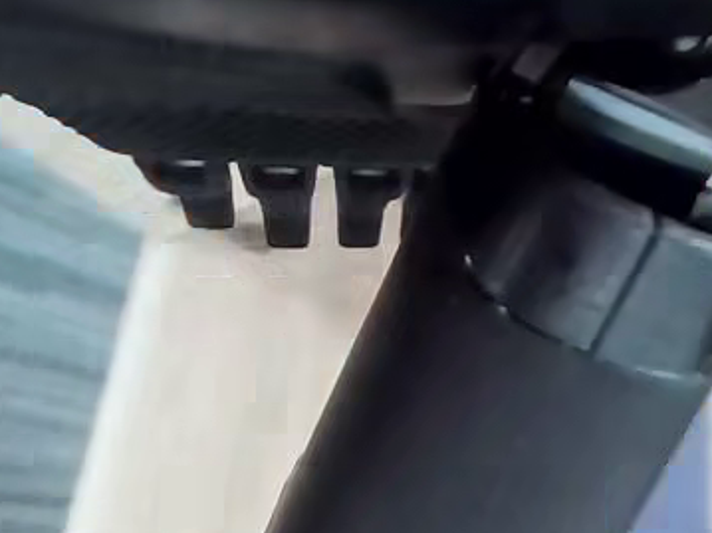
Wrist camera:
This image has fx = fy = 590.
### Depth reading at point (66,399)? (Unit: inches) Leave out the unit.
24

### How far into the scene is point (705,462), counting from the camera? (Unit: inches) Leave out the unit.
19

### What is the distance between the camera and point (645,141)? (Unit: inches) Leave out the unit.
2

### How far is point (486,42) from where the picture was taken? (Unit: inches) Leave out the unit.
2

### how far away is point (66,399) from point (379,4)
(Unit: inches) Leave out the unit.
26

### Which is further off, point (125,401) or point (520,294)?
point (125,401)

